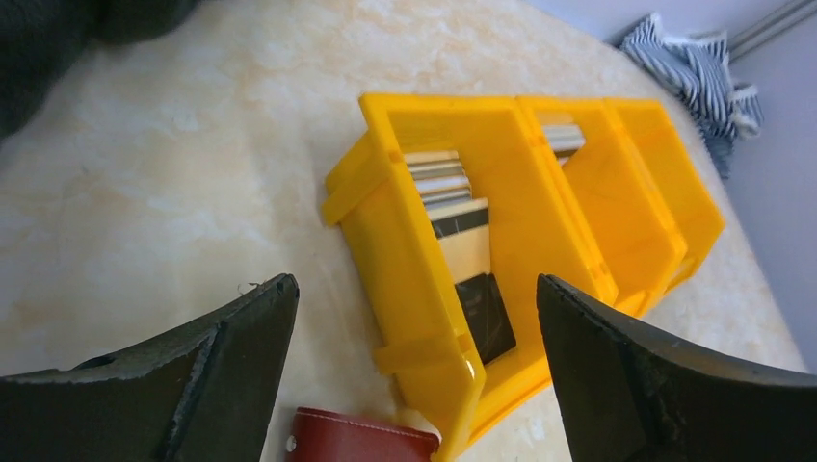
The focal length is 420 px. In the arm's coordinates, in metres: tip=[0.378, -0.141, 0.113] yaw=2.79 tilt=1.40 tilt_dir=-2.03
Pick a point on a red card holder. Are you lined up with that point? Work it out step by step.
Red card holder: at (332, 437)
Going straight down, the gripper lands at: (323, 341)
Offset right in the picture ≈ 0.002 m
Offset up in the picture ≈ -0.047 m
Picture right, in the arm's axes = (cos(yaw), sin(yaw)) = (cos(2.79), sin(2.79)) = (-0.939, 0.344)
Picture up, in the arm's axes = (-sin(yaw), cos(yaw)) = (-0.344, -0.939)
Move = offset right × picture right + offset up × picture up = 0.002 × (-0.939, 0.344) + (-0.047) × (-0.344, -0.939) = (0.014, 0.045) m
Target = tip + move = (0.378, -0.141) + (0.014, 0.045) = (0.392, -0.096) m
Distance to move = √(0.014² + 0.045²) = 0.047 m
Lined up (within 0.02 m)? 0.047 ≥ 0.02, so no
